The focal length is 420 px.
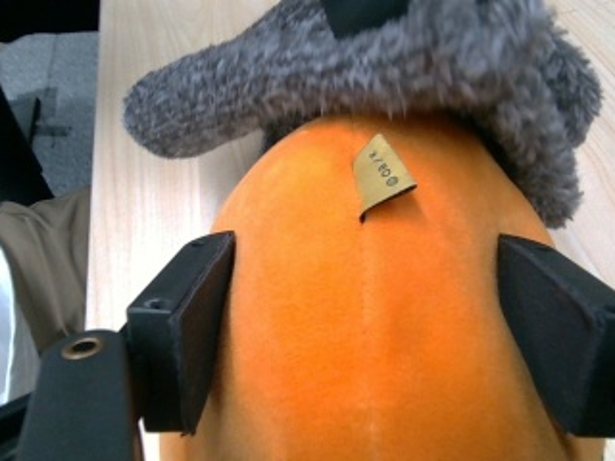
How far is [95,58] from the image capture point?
4.678 feet

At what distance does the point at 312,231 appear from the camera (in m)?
0.08

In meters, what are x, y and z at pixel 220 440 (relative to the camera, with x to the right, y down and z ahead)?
(-0.015, 0.037, 0.073)

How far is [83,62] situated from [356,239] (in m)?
1.64

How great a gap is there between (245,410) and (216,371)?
1.1 centimetres

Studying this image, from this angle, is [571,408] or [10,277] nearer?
[571,408]

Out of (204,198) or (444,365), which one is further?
(204,198)

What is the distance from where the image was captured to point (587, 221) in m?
0.20

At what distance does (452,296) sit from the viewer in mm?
74

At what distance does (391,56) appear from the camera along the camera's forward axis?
86 mm

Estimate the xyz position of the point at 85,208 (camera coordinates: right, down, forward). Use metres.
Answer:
(-0.177, -0.018, 0.339)

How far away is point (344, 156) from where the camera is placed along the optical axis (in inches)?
3.37

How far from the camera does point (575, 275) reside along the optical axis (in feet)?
0.22

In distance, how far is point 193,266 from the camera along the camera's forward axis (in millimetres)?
78

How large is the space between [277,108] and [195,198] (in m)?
0.12

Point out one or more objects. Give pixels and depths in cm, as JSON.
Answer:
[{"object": "sock", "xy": [348, 66], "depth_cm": 9.3}, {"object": "small tan tag", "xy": [381, 177], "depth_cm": 7.8}, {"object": "ball", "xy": [368, 289], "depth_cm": 7.2}]

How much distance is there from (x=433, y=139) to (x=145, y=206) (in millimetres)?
177

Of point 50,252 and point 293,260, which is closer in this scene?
point 293,260
